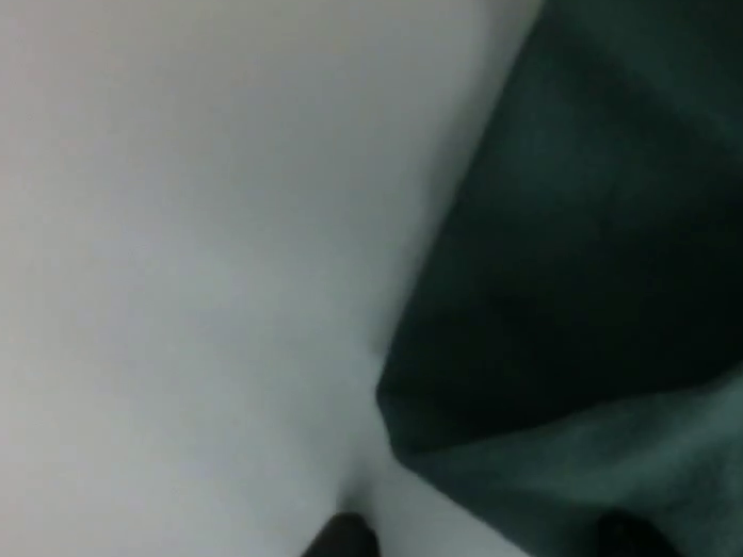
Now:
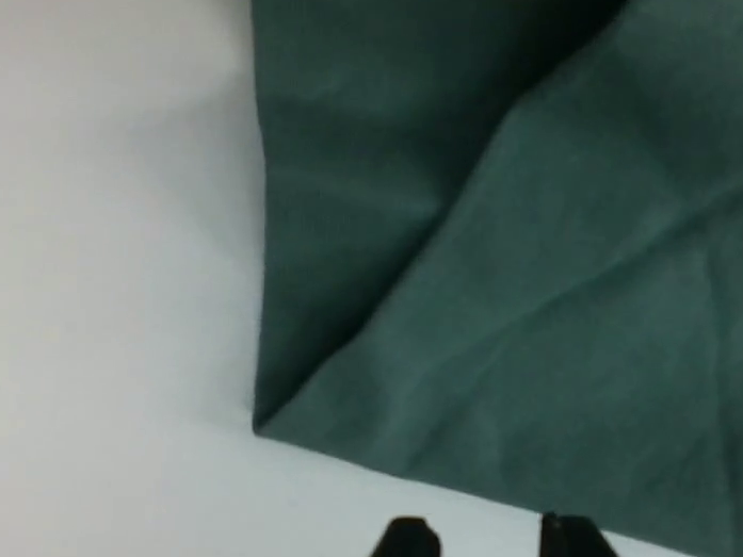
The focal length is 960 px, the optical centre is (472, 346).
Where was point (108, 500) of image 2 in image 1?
out of view
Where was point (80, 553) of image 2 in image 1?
out of view
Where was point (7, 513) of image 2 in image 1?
out of view
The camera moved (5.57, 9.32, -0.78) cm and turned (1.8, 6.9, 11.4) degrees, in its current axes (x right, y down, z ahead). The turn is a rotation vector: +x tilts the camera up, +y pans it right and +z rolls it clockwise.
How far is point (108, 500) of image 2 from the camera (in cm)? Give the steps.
In image 1: out of view, so can't triangulate
Depth by eye ≈ 18.1 cm
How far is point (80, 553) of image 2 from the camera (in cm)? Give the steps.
In image 1: out of view, so can't triangulate
Depth by eye ≈ 18.4 cm
